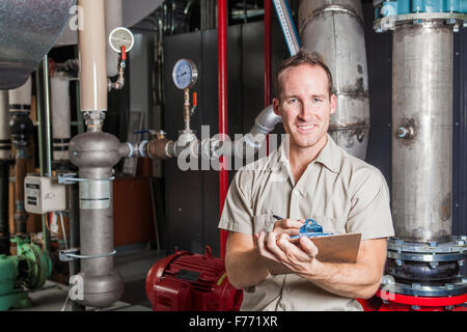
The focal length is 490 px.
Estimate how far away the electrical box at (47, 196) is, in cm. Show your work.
Opposite edges: (23, 194), (66, 194)
Real size ≈ 28.5 cm
Size in pixels = 66 - 23 = 43 px
Depth = focal length × real size / size in pixels = 490 × 28.5 / 43 = 324.8 cm
